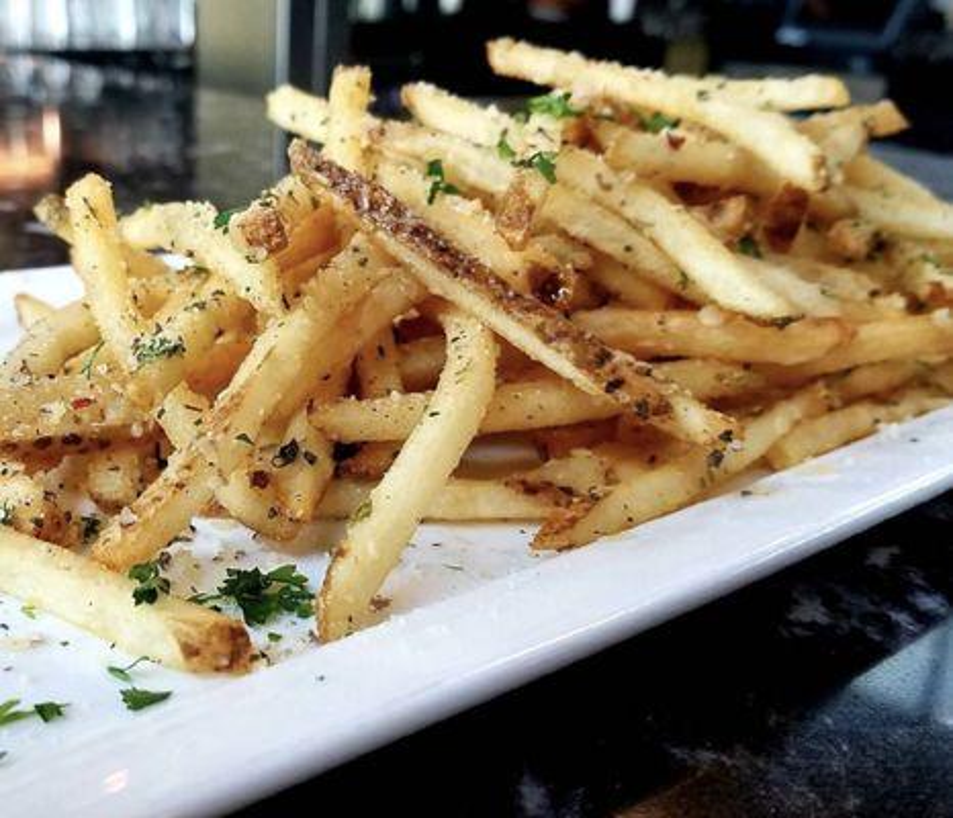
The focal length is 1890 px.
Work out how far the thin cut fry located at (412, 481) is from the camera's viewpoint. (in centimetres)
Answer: 31 centimetres.
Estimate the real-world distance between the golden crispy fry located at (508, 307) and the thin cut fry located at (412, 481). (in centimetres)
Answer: 4 centimetres.
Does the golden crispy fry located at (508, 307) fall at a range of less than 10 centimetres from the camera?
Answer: Nope.
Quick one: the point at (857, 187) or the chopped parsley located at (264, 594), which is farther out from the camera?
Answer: The point at (857, 187).
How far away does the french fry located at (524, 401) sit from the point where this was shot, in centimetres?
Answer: 35 centimetres.
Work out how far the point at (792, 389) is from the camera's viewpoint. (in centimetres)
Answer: 39 centimetres.
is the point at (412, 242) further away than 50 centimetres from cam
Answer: Nope.
